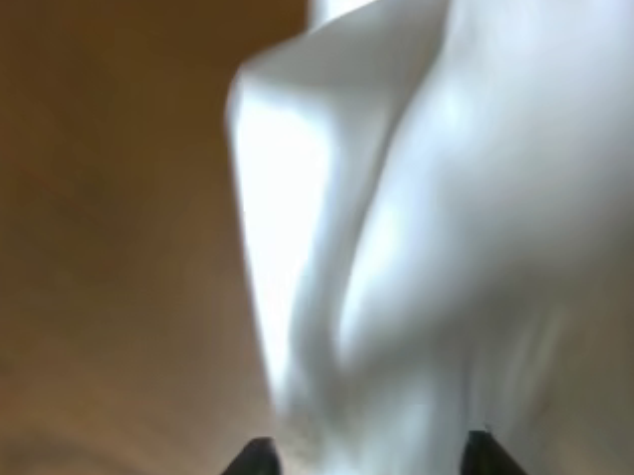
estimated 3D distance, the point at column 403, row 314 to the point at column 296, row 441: 6 centimeters
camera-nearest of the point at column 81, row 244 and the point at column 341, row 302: The point at column 341, row 302
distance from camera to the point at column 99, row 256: 24 centimeters
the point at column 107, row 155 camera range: 23 centimeters
